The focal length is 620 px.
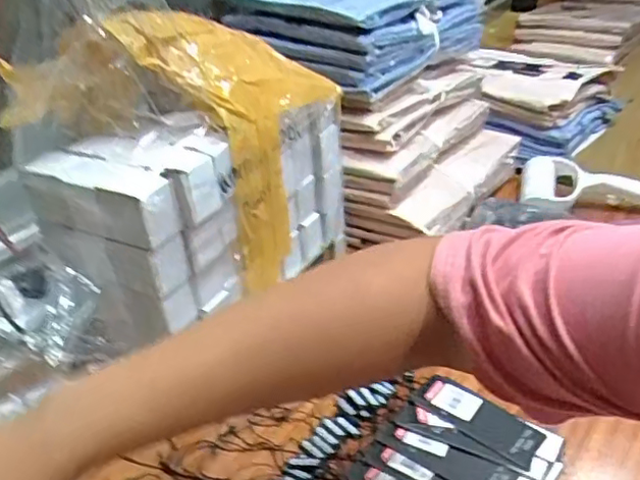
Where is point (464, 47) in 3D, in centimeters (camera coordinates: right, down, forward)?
(18.5, -24.4, 83.3)

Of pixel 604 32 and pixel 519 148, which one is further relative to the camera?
pixel 604 32

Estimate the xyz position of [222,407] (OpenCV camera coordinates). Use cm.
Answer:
(-5.1, 8.8, 31.7)

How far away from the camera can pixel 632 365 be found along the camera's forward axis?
0.262 metres

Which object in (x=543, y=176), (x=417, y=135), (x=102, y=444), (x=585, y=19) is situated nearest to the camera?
(x=102, y=444)

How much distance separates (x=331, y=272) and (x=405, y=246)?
0.044m

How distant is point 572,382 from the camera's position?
280 mm

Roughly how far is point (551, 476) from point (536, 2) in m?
1.439

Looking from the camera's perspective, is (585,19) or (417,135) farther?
(585,19)

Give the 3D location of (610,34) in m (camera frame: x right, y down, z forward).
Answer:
(0.596, -0.416, 1.335)

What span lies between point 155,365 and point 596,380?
21.4 centimetres

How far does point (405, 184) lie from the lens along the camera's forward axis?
0.698m

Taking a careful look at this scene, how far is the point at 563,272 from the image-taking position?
279 millimetres

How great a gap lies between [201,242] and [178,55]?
14.2cm

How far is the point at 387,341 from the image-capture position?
1.034 ft

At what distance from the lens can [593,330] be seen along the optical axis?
26.6 centimetres

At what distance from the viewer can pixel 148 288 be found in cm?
48.0

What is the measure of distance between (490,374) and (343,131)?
45.4 cm

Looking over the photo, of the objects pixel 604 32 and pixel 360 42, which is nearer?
pixel 360 42

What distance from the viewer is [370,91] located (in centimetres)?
68.4

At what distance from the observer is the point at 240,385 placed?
314 millimetres

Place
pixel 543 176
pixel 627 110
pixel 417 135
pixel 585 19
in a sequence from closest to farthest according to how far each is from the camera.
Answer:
pixel 417 135 → pixel 543 176 → pixel 627 110 → pixel 585 19

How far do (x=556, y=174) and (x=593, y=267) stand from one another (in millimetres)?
630
